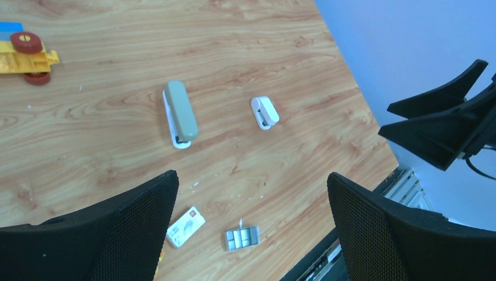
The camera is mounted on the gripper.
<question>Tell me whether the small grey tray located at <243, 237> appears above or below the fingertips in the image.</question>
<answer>below</answer>
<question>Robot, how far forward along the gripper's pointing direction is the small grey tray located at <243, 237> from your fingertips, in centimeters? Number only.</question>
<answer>6.6</answer>
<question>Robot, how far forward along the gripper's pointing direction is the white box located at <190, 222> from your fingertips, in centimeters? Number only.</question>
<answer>6.5</answer>
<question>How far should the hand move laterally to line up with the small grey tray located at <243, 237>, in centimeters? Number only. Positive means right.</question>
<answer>-1.5</answer>
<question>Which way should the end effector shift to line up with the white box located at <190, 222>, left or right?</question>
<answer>left</answer>
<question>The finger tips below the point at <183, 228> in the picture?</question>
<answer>no</answer>
